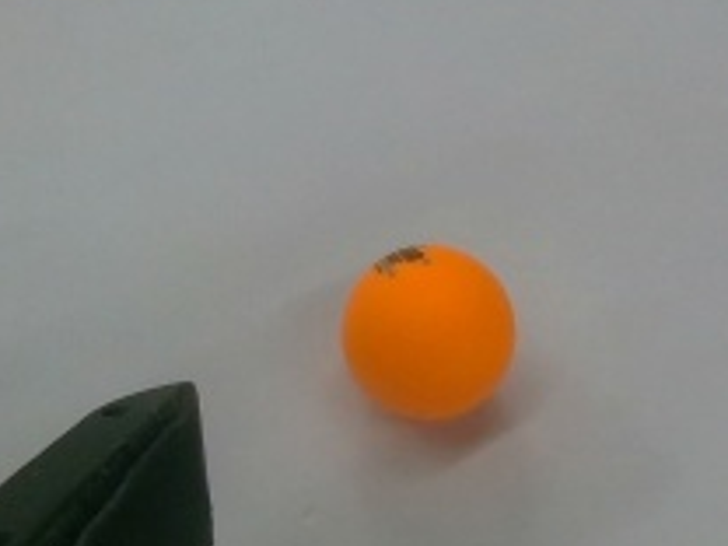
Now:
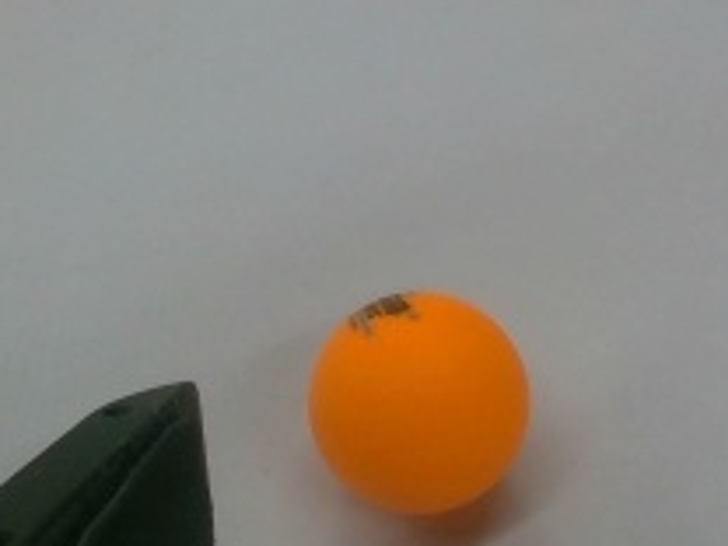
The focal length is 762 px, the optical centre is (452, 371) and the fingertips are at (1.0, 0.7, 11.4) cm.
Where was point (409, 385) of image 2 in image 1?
[423, 315]
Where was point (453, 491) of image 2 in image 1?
[453, 404]
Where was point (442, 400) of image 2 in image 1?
[449, 327]
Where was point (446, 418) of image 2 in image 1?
[451, 340]
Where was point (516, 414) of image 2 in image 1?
[504, 346]
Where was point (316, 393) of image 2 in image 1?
[348, 323]
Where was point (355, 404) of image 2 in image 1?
[378, 333]
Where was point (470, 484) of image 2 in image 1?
[467, 399]
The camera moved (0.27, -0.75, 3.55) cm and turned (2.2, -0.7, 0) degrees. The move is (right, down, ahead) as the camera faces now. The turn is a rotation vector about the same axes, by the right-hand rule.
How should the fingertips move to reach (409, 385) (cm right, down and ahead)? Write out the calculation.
In image 1: (423, 315)
Lens distortion: small
With the camera's turn undone = (423, 315) rotated by (-2.2, 0.7, 0) degrees = (432, 344)
Shift in y = 344 - 385 = -41 px
Pixels from centre = 344 - 371 = -27 px
Depth = (focal length × move down - pixels from centre × move ahead) / shift = (762 × (-0.75) - (-27) × 3.55) / (-41) = (-571.5 - (-95.85)) / (-41) = -475.65 / (-41) = 11.6 cm
Right of the camera = (x - centre x) × depth / focal length = (409 - 452) × 11.6 / 762 = -0.7 cm
Down from the camera = (y - centre y) × depth / focal length = (385 - 371) × 11.6 / 762 = 0.2 cm
From the fingertips = (right, down, depth) - fingertips = (-0.7, 0.2, 11.6) - (1.0, 0.7, 11.4) = (-1.7, -0.5, 0.2) cm
Is that point where the fingertips would close? yes
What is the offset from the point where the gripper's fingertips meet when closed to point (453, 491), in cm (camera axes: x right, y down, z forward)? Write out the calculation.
In image 1: (453, 404)
Lens distortion: small
With the camera's turn undone = (453, 404) rotated by (-2.2, 0.7, 0) degrees = (462, 433)
Shift in y = 433 - 491 = -58 px
Pixels from centre = 433 - 371 = 62 px
Depth = (focal length × move down - pixels from centre × move ahead) / shift = (762 × (-0.75) - 62 × 3.55) / (-58) = (-571.5 - 220.1) / (-58) = -791.6 / (-58) = 13.6 cm
Right of the camera = (x - centre x) × depth / focal length = (453 - 452) × 13.6 / 762 = 0.0 cm
Down from the camera = (y - centre y) × depth / focal length = (491 - 371) × 13.6 / 762 = 2.1 cm
From the fingertips = (right, down, depth) - fingertips = (0.0, 2.1, 13.6) - (1.0, 0.7, 11.4) = (-1.0, 1.4, 2.2) cm
Is that point where the fingertips would close? no
